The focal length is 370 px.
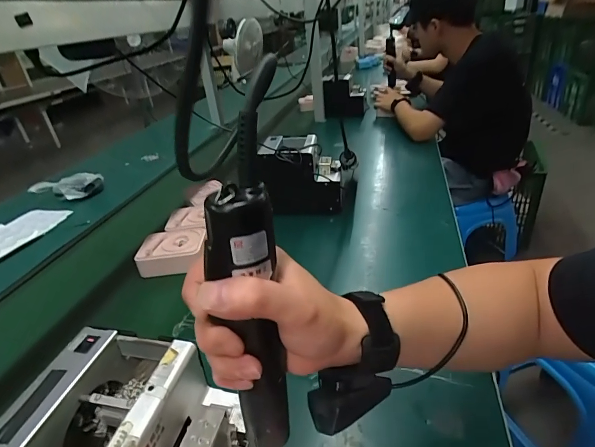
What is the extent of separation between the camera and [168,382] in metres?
0.32

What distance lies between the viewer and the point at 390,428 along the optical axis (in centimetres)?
41.7

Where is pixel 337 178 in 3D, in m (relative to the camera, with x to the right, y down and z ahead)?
(0.087, -0.099, 0.814)

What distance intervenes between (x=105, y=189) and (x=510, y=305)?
1105 mm

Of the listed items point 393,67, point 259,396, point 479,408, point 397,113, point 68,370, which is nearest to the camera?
point 259,396

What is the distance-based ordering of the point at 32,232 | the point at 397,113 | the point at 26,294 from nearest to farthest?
the point at 26,294, the point at 32,232, the point at 397,113

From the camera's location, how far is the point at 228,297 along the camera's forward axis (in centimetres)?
19.6

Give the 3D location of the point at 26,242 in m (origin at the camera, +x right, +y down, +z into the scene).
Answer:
(-0.625, 0.043, 0.861)

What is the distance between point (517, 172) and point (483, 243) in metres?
0.46

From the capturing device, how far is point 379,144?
47.95 inches

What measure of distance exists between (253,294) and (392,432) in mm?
318

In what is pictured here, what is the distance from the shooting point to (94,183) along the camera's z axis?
108.1 cm

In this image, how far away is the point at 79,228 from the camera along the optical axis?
90.3 cm

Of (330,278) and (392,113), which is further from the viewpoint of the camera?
(392,113)

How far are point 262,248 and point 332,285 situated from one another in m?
0.66

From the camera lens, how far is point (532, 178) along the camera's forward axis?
1641mm

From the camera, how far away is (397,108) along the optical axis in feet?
4.50

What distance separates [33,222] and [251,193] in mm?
1003

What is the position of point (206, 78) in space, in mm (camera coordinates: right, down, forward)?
(-354, -568, 1457)

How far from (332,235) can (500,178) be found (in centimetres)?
81.0

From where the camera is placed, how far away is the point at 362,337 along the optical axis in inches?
10.17

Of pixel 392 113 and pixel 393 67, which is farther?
pixel 393 67
